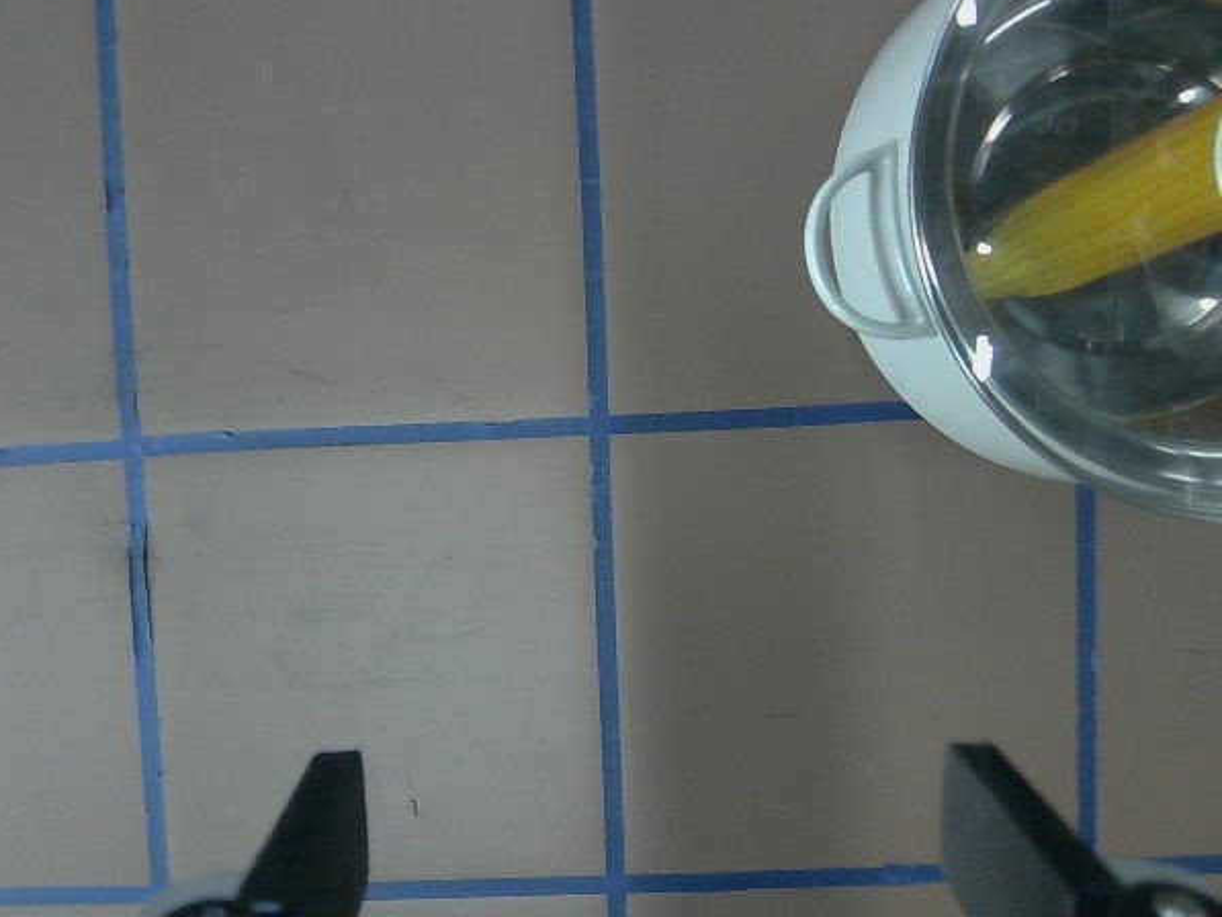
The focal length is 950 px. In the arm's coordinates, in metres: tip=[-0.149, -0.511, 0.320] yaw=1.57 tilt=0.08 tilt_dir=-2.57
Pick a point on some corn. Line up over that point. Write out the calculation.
Corn: pixel (1147, 199)
Going straight down, the gripper lands at: (625, 517)
Error right in the picture ≈ 0.206 m
Error up in the picture ≈ 0.136 m
Picture right, in the arm's axes = (cos(yaw), sin(yaw)) = (cos(1.57), sin(1.57)) = (0.001, 1.000)
Picture up, in the arm's axes = (-sin(yaw), cos(yaw)) = (-1.000, 0.001)
Move = error right × picture right + error up × picture up = 0.206 × (0.001, 1.000) + 0.136 × (-1.000, 0.001) = (-0.136, 0.206) m
Target = tip + move = (-0.149, -0.511) + (-0.136, 0.206) = (-0.285, -0.305) m
Length of the move = √((-0.136)² + 0.206²) = 0.247 m
Lined up before moving (within 0.02 m)? 0.247 ≥ 0.02, so no
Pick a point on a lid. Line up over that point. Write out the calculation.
Lid: pixel (1065, 201)
Going straight down, the gripper lands at: (625, 517)
Error right in the picture ≈ 0.178 m
Error up in the picture ≈ 0.138 m
Picture right, in the arm's axes = (cos(yaw), sin(yaw)) = (cos(1.57), sin(1.57)) = (0.001, 1.000)
Picture up, in the arm's axes = (-sin(yaw), cos(yaw)) = (-1.000, 0.001)
Move = error right × picture right + error up × picture up = 0.178 × (0.001, 1.000) + 0.138 × (-1.000, 0.001) = (-0.138, 0.178) m
Target = tip + move = (-0.149, -0.511) + (-0.138, 0.178) = (-0.287, -0.333) m
Length of the move = √((-0.138)² + 0.178²) = 0.225 m
Lined up before moving (within 0.02 m)? 0.225 ≥ 0.02, so no
